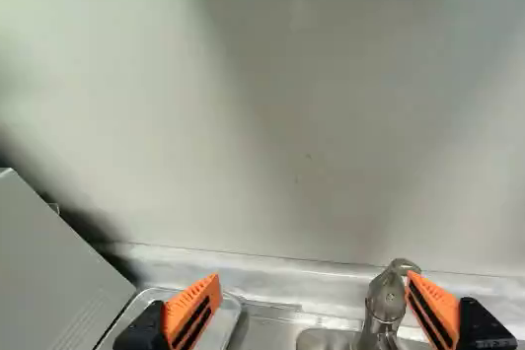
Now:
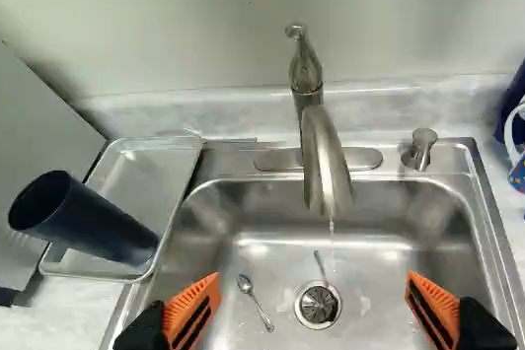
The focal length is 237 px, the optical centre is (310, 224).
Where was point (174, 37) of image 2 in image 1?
[237, 218]
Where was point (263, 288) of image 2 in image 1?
out of view
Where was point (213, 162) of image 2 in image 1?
[251, 333]
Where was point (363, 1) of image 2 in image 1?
[452, 219]
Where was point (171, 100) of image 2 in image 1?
[217, 262]
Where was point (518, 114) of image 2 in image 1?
out of view
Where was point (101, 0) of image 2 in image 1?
[171, 183]
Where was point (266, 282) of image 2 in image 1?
out of view
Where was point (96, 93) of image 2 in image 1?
[141, 241]
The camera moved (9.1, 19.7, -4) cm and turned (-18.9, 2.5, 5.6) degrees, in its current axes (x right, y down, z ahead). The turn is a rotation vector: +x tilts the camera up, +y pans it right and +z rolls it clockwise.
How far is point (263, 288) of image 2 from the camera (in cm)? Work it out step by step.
Match in image 1: out of view, so can't triangulate
Estimated depth: about 58.5 cm
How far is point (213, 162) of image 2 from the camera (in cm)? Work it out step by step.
Match in image 1: (251, 333)
Lens distortion: small
With the camera's turn undone = (251, 333) rotated by (18.9, -2.5, -5.6) degrees = (252, 254)
Shift in y = 254 - 162 = 92 px
Pixels from centre = 254 - 224 = 30 px
Depth = (focal length * move down - pixels from centre * move ahead) / shift = (237 * 19.7 - 30 * (-4)) / 92 = (4668.9 - (-120)) / 92 = 4788.9 / 92 = 52.1 cm
